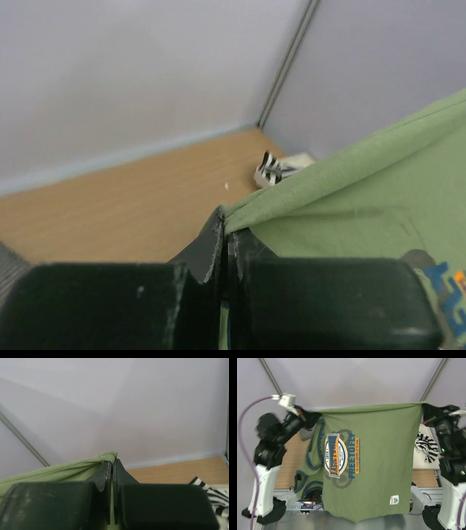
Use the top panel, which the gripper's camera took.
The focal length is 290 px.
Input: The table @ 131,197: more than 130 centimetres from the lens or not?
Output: no
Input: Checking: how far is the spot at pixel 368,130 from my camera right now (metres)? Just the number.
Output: 0.845
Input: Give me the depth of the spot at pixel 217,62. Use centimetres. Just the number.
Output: 80.6
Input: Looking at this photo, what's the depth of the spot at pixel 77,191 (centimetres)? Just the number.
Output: 71.4
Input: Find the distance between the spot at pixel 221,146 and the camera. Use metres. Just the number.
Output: 0.987
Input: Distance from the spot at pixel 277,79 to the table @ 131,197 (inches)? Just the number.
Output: 25.5
